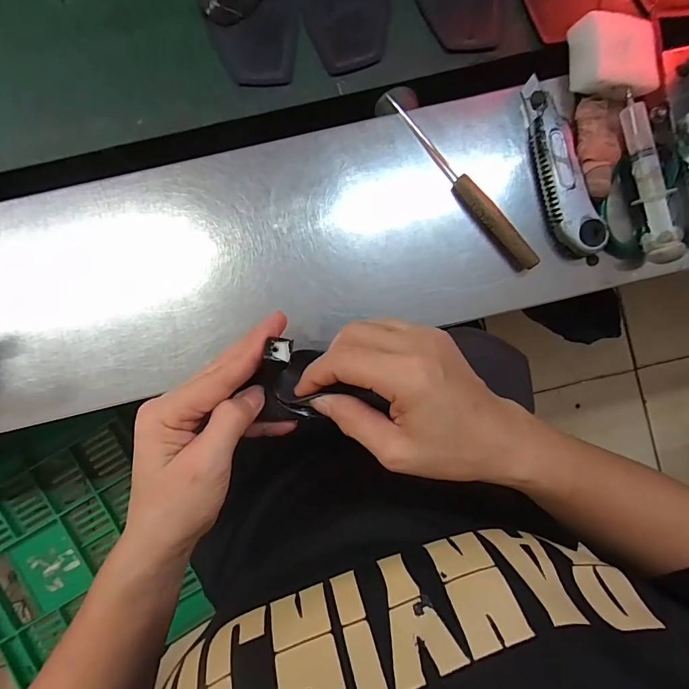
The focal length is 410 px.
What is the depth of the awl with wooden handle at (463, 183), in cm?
36.1
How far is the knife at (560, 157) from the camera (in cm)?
36.3
